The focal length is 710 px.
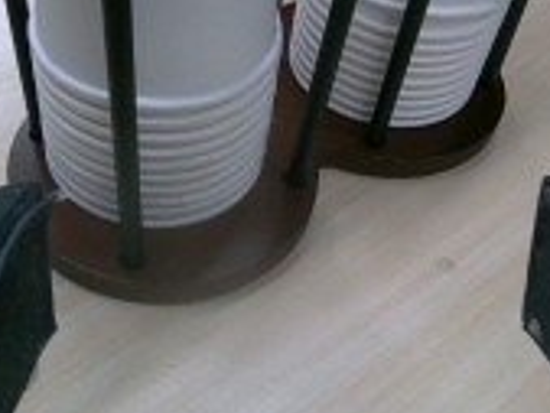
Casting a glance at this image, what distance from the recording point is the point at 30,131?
23.7 centimetres

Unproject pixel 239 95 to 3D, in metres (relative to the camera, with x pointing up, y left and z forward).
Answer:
(0.031, 0.010, 0.197)

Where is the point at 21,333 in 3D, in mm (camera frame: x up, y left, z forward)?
(-16, 31, 85)

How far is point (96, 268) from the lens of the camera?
211 millimetres

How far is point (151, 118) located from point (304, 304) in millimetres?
79

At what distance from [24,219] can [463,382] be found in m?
0.16

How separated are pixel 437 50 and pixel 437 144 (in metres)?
0.04

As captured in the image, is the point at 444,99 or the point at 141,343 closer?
the point at 141,343

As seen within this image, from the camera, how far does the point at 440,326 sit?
229 millimetres

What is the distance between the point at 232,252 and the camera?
0.22 meters

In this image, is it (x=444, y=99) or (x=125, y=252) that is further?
(x=444, y=99)

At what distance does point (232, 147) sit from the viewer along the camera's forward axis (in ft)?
0.69

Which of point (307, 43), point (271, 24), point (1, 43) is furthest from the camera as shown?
point (1, 43)

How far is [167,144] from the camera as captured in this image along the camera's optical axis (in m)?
0.20

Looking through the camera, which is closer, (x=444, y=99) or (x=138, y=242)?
(x=138, y=242)

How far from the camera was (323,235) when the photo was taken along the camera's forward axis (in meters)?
0.25

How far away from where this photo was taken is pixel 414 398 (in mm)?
211

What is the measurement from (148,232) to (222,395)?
0.06m

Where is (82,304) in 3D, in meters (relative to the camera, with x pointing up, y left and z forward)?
(-0.030, 0.059, 0.215)

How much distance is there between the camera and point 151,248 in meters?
0.22

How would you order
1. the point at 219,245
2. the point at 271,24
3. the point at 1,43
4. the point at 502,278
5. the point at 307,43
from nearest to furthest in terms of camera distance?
the point at 271,24 → the point at 219,245 → the point at 502,278 → the point at 307,43 → the point at 1,43

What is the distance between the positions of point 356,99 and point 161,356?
0.386 feet

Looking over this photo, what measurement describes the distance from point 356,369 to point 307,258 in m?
0.04
